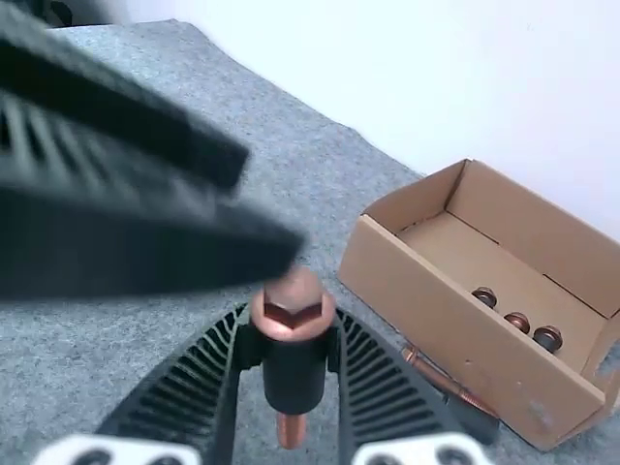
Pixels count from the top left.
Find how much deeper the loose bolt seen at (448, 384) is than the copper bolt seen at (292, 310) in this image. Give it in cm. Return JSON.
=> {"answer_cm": 18.7}
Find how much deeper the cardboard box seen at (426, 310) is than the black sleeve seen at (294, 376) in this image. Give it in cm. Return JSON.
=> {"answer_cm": 18.6}
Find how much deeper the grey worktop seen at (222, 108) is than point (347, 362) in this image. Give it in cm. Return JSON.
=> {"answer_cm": 41.8}
